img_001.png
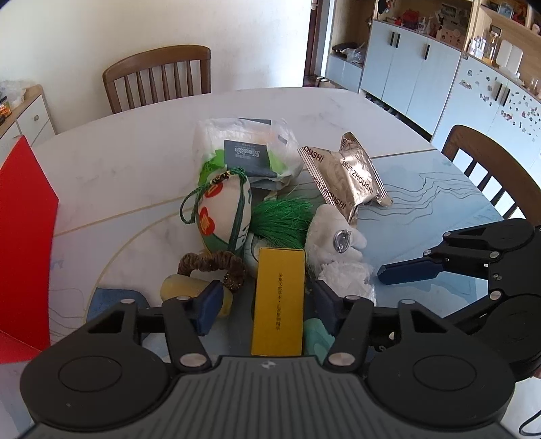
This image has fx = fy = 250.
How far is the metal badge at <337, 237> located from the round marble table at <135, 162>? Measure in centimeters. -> 27.5
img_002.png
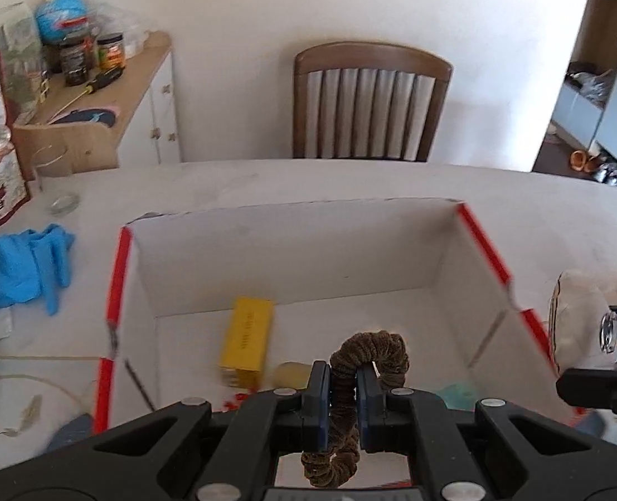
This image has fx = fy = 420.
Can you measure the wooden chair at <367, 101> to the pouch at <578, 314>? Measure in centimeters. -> 110.2
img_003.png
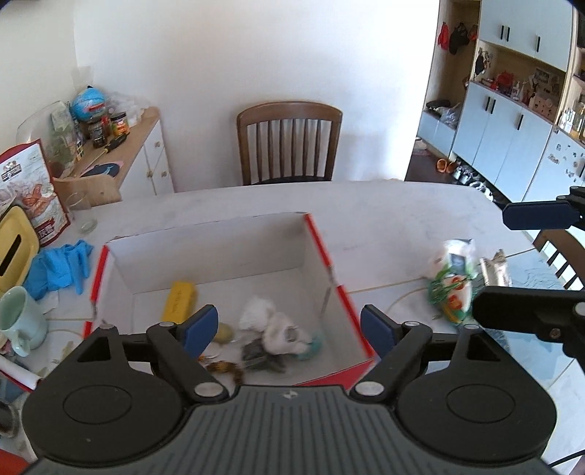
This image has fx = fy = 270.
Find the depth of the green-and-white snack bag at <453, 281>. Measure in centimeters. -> 34.8
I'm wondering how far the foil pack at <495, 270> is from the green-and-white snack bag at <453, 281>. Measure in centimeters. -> 12.0
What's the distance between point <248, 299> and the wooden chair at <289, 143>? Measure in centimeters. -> 94.8
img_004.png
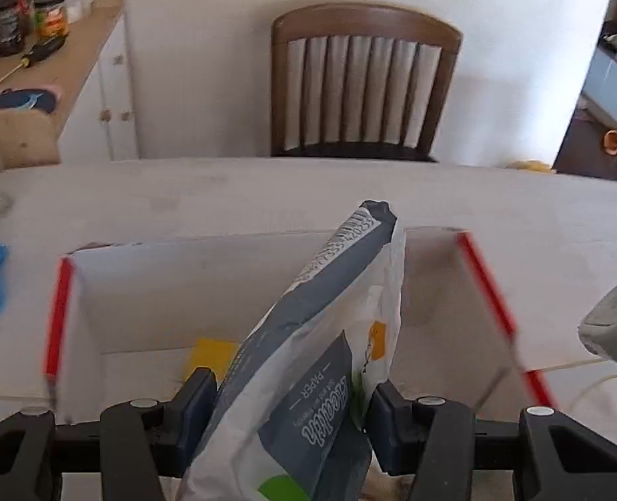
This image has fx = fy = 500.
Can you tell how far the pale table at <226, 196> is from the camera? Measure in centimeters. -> 53.0
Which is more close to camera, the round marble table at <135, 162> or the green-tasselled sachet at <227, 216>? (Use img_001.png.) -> green-tasselled sachet
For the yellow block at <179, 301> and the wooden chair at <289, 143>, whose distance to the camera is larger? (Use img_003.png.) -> wooden chair
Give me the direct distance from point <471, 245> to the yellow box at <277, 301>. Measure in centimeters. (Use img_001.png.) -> 15.0
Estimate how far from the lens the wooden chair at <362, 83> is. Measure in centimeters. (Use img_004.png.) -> 117.4
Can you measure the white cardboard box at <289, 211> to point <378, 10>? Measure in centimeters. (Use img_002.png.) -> 97.3
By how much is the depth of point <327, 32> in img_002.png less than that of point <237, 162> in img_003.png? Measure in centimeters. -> 18.3
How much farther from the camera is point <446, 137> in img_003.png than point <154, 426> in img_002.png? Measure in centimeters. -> 232.9
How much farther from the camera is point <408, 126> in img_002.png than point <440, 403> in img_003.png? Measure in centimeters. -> 116.2
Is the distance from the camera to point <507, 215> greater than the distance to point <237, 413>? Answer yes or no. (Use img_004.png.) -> yes
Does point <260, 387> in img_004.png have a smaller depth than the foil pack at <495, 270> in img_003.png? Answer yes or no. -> yes
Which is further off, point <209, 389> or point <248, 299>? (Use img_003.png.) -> point <248, 299>
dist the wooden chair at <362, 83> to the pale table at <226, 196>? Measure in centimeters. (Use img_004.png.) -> 76.7
